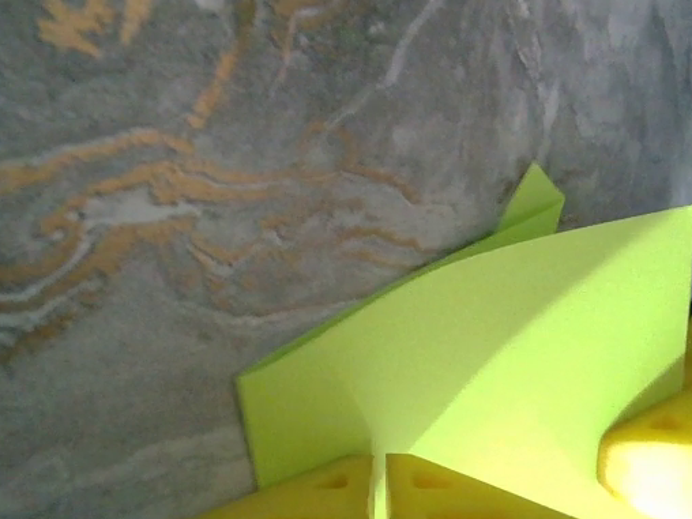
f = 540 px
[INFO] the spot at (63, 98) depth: 4 centimetres.
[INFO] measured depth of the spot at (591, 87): 12 centimetres.
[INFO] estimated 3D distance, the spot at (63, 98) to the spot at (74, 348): 2 centimetres.
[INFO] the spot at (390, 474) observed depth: 8 centimetres.
